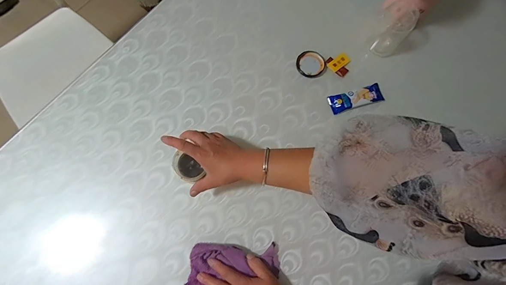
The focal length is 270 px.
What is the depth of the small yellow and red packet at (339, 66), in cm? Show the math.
Edge pixels: (329, 57), (346, 74)
Real size ≈ 5.5 cm
Size in the image = √((346 - 329)² + (74 - 57)²) = 24 px
Distance = focal length · real size / size in the image = 270 · 5.5 / 24 = 61.9 cm
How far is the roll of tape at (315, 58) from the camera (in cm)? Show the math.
Edge pixels: (295, 64), (326, 64)
Real size ≈ 7.1 cm
Size in the image = 326 - 295 = 31 px
Distance = focal length · real size / size in the image = 270 · 7.1 / 31 = 61.8 cm
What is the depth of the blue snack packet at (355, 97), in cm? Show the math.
Edge pixels: (329, 106), (381, 91)
Real size ≈ 12.0 cm
Size in the image = √((381 - 329)² + (106 - 91)²) = 54 px
Distance = focal length · real size / size in the image = 270 · 12.0 / 54 = 60.0 cm
